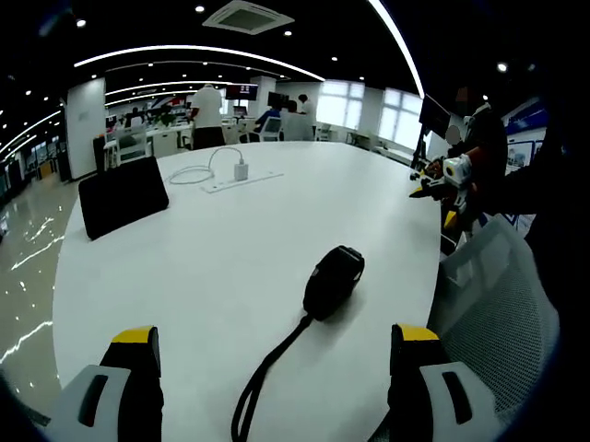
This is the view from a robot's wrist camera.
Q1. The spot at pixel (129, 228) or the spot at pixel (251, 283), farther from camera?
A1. the spot at pixel (129, 228)

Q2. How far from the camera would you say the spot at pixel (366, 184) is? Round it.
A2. 74cm

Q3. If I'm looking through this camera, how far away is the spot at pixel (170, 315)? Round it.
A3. 21cm

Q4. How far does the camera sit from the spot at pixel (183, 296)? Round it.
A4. 24cm

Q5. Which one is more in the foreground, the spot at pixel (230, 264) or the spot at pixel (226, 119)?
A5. the spot at pixel (230, 264)

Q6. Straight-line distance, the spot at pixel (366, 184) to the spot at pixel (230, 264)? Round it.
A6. 66cm

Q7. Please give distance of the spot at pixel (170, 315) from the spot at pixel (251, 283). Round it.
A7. 13cm

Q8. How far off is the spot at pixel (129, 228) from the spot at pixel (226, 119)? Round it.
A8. 365cm

